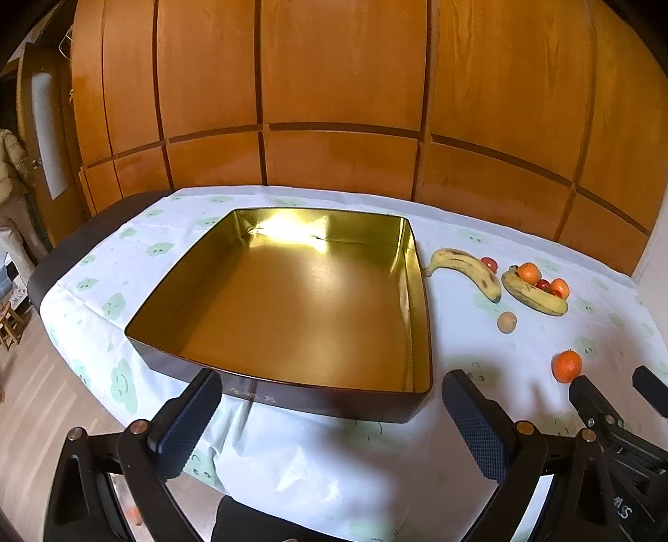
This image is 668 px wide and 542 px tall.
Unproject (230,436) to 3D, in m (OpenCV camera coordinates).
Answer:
(-0.086, 0.135, 0.173)

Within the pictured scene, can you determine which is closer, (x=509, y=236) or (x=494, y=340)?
(x=494, y=340)

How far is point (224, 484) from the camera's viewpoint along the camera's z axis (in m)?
0.15

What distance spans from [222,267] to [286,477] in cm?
28.8

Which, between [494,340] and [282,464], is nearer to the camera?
[282,464]

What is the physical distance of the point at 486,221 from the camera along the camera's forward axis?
539 millimetres

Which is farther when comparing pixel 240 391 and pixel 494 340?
pixel 494 340

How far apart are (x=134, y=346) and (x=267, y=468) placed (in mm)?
164

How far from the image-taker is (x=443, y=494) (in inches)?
5.30

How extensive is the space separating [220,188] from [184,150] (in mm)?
210

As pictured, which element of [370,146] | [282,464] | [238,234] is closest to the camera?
[282,464]

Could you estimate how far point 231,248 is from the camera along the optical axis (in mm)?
394

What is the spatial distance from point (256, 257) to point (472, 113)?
0.50 m

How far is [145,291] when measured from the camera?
1.038 ft

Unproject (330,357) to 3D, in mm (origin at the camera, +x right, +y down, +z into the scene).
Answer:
(-3, 83, 244)

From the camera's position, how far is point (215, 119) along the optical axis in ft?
1.87

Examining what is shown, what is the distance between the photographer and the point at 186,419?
70 mm

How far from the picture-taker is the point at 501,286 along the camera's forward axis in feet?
1.14

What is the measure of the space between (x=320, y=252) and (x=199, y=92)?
23.38 inches

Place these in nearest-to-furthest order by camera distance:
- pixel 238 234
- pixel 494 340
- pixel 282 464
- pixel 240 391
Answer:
pixel 282 464 → pixel 240 391 → pixel 494 340 → pixel 238 234

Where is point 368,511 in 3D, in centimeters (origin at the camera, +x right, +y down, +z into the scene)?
(2.6, 17.3, 13.0)

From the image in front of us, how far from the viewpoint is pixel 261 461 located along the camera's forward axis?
0.524 feet

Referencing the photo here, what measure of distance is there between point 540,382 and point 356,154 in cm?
54.4
